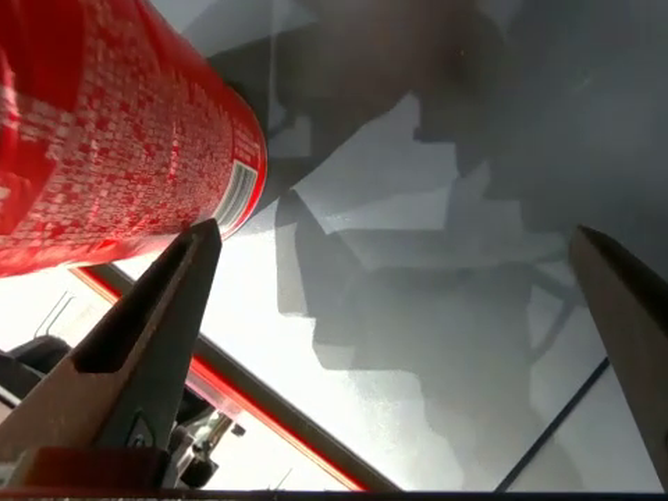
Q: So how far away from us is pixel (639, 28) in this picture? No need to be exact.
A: around 7 in
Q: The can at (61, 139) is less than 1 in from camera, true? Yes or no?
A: no
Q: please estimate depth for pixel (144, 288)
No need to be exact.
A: around 4 in
